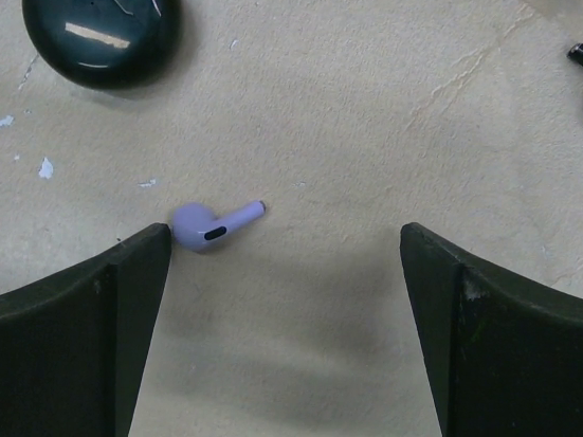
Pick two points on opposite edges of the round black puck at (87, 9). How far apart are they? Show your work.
True span ~ 4.7 cm
Edges: (22, 9), (179, 9)
Span in pixels = 179 - 22 = 157 px
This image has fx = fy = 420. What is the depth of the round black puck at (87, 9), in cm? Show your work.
Distance = focal length * true span / span in pixels = 420 * 4.7 / 157 = 12.6 cm
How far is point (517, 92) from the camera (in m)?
0.154
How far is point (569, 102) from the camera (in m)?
0.155
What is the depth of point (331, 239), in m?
0.157
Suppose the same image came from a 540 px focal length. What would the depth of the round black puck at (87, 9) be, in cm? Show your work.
Distance = focal length * true span / span in pixels = 540 * 4.7 / 157 = 16.2 cm
